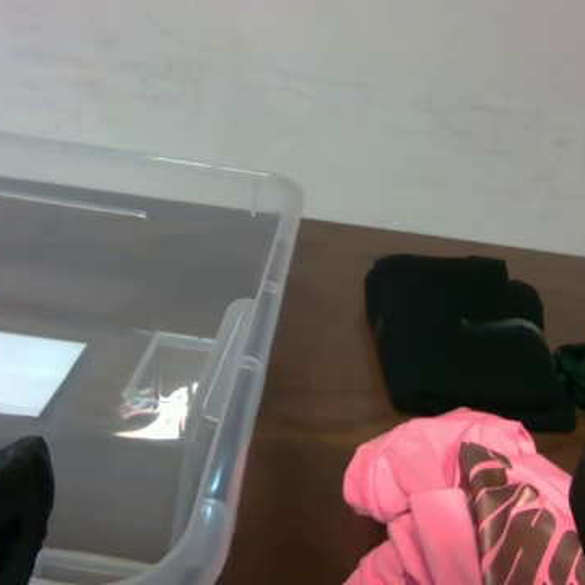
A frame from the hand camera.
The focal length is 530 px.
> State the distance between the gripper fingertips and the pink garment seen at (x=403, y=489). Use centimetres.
About 17.6 centimetres from the pink garment seen at (x=403, y=489).
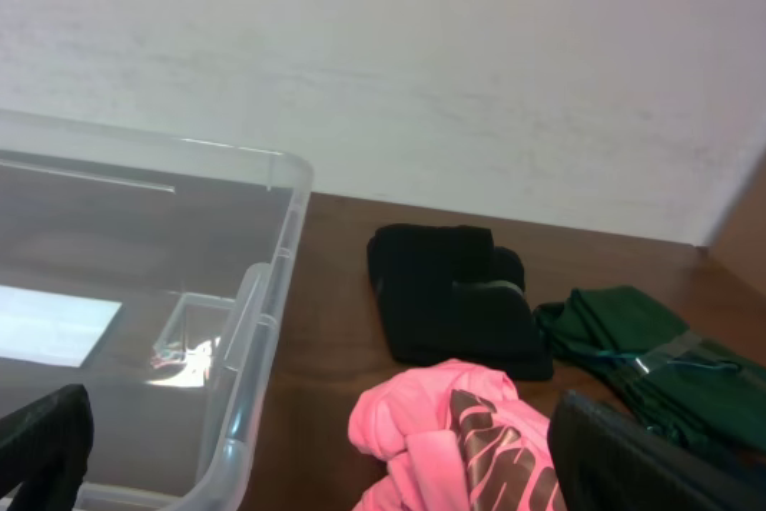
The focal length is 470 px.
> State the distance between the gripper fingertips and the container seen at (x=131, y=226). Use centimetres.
About 31.1 centimetres from the container seen at (x=131, y=226).
